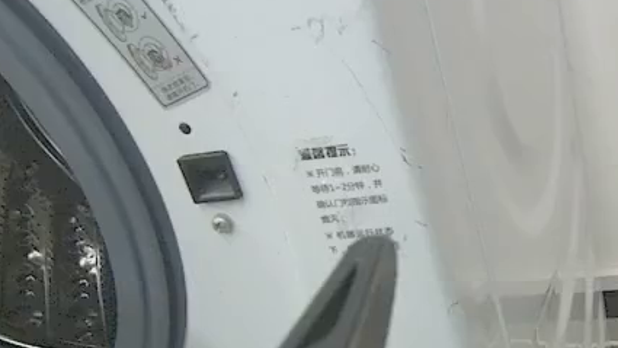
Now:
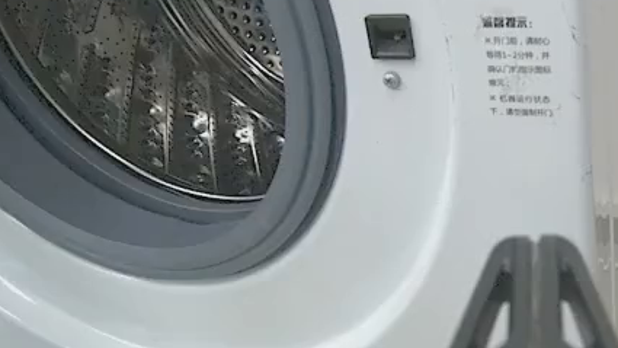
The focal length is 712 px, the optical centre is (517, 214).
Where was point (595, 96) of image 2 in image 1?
[448, 218]
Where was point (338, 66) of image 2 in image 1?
[161, 214]
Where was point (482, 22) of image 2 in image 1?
[299, 155]
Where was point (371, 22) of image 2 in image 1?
[186, 164]
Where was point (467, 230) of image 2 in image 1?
out of view
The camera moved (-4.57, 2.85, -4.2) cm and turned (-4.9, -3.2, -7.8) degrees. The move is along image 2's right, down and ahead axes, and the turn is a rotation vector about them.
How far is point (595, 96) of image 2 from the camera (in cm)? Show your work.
Match in image 1: (448, 218)
Lens distortion: small
Without the rotation = (448, 218) rotated by (4.9, 3.2, 7.8) degrees = (492, 151)
Shift in x = 492 - 595 = -103 px
Pixels from centre = 492 - 517 = -25 px
Depth = (focal length · move right - pixels from centre · move ahead) / shift = (712 · (-4.57) - (-25) · (-4.2)) / (-103) = (-3253.84 - 105) / (-103) = -3358.84 / (-103) = 32.6 cm
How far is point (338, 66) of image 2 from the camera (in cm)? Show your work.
Match in image 1: (161, 214)
Lens distortion: small
Without the rotation = (161, 214) rotated by (4.9, 3.2, 7.8) degrees = (215, 109)
Shift in x = 215 - 338 = -123 px
Pixels from centre = 215 - 517 = -302 px
Depth = (focal length · move right - pixels from centre · move ahead) / shift = (712 · (-4.57) - (-302) · (-4.2)) / (-123) = (-3253.84 - 1268.4) / (-123) = -4522.24 / (-123) = 36.8 cm
